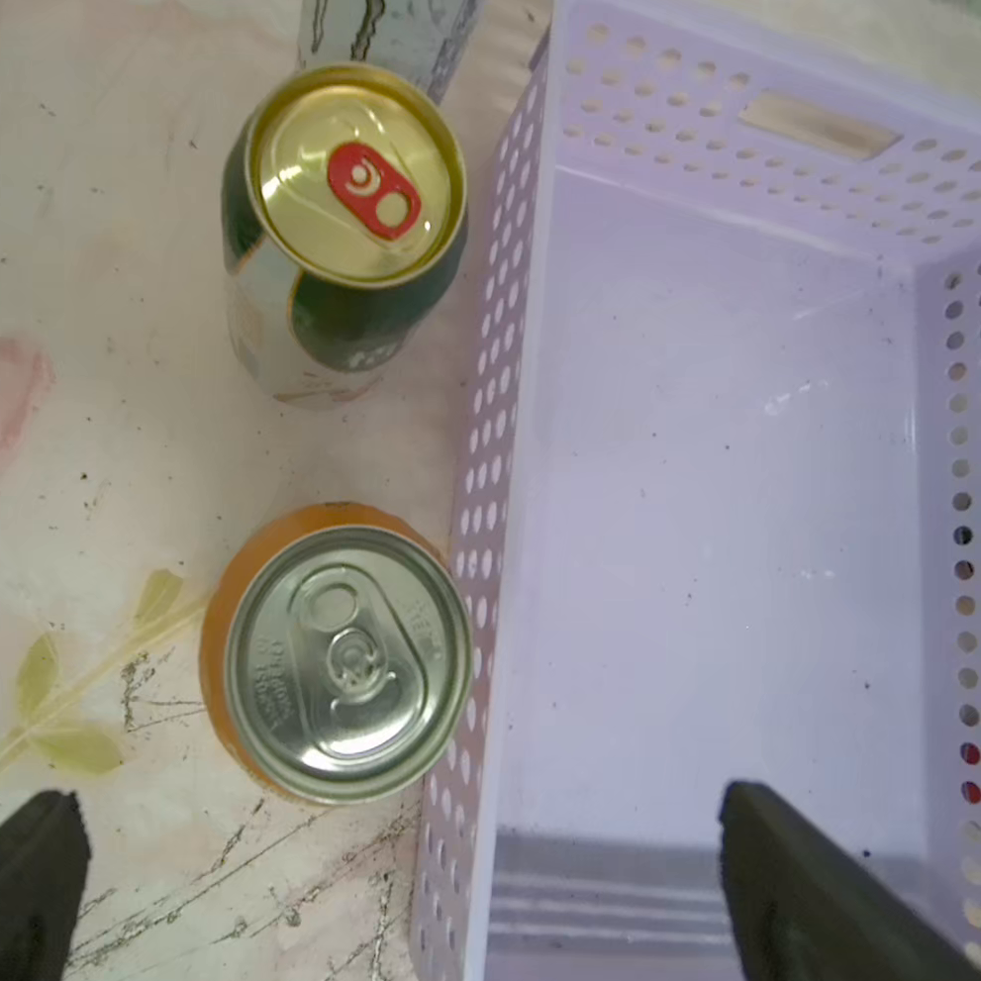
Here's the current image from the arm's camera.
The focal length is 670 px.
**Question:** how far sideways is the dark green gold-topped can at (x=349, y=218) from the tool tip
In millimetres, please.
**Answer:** 12 millimetres left

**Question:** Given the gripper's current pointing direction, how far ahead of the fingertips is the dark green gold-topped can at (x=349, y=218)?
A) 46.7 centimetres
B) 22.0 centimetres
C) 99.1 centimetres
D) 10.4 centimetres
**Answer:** D)

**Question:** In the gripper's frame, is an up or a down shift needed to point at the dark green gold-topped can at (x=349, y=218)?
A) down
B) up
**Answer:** B)

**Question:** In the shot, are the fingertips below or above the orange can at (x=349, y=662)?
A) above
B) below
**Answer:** B)

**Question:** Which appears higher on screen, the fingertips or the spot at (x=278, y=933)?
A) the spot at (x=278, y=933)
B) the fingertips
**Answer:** B)

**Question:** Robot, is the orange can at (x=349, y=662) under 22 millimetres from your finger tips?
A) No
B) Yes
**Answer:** A)

